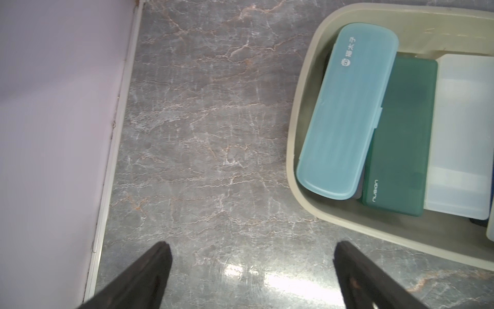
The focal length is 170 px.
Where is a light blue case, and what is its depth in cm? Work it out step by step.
Location: (347, 111)
Endpoints: (321, 195), (373, 25)
Size in the image = √((373 - 321)² + (195 - 25)²) = 178 px
Real size ≈ 21.6 cm
Distance = focal length · real size / size in the image = 170 · 21.6 / 178 = 20.6 cm
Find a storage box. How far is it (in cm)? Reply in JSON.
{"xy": [434, 31], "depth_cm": 22.0}
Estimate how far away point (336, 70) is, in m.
0.227
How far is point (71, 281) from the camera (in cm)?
32.6
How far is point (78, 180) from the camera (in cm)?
32.3
